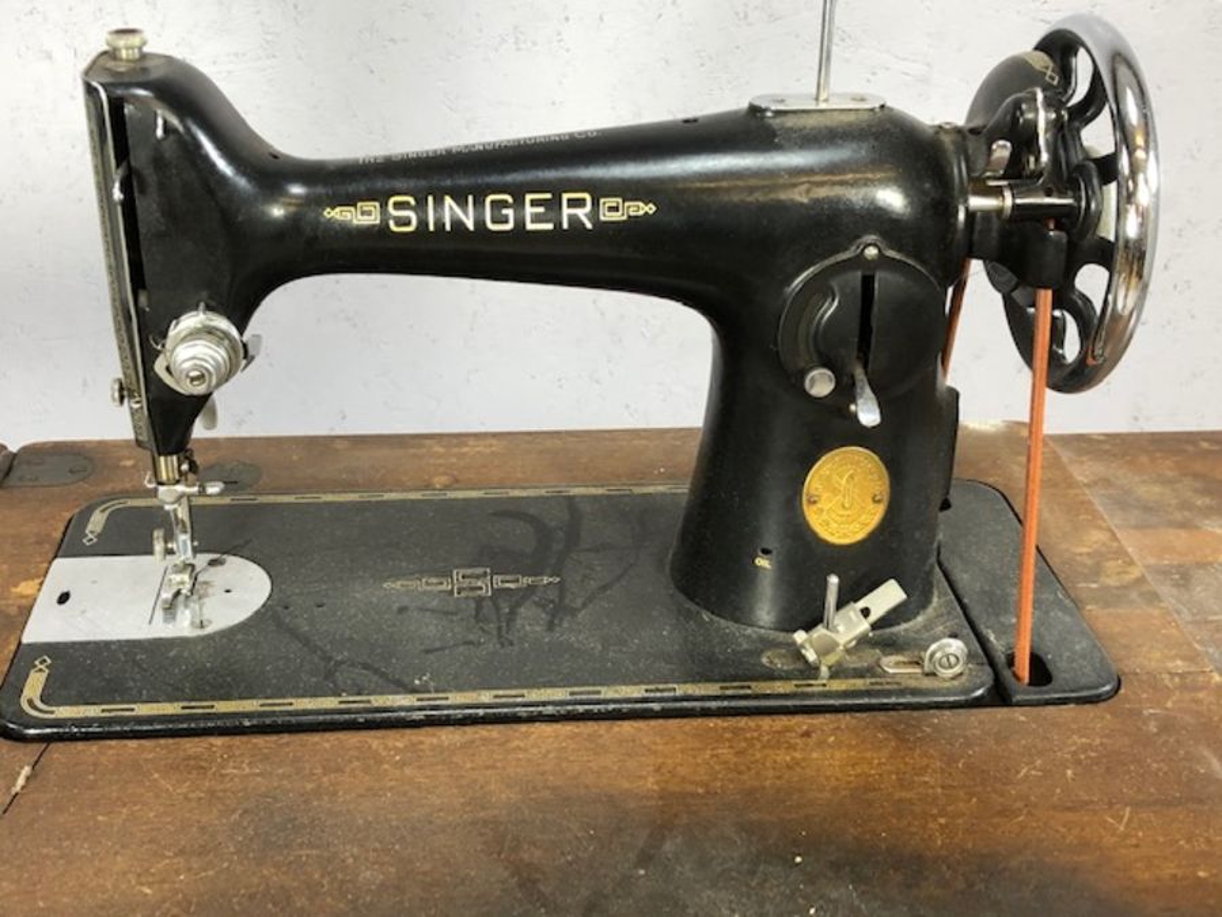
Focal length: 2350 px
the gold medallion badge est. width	35 mm
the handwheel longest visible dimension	141 mm
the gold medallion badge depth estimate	965 mm
